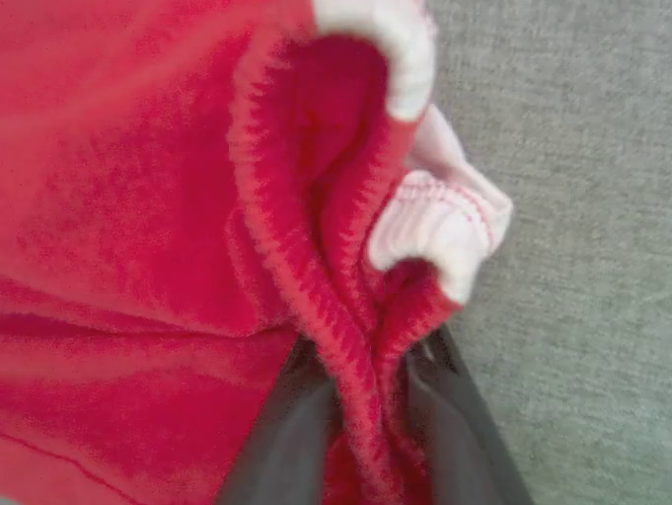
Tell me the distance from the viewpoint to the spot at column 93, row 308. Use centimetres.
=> 11.2 centimetres
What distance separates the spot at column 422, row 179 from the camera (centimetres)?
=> 8.5 centimetres
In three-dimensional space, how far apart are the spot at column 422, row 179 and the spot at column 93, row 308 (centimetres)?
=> 7.9 centimetres
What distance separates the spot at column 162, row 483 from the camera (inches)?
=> 4.5 inches
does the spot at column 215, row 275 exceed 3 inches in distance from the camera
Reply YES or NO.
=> YES
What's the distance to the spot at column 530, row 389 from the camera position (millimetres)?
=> 94 millimetres
